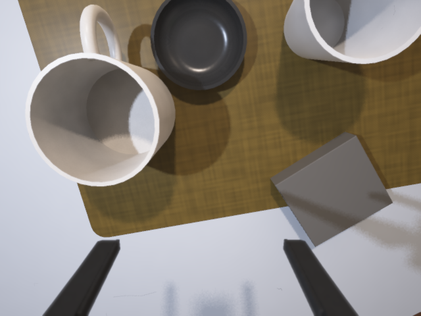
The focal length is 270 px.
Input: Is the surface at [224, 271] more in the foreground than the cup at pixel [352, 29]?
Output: no
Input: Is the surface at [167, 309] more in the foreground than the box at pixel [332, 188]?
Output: no
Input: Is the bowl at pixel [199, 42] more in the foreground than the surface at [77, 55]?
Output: no
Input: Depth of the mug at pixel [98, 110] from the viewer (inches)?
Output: 10.3 inches, roughly.
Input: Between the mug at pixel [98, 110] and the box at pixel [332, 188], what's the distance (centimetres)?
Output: The distance is about 23.7 centimetres.
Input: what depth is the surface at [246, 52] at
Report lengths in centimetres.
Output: Estimated at 25.3 centimetres.
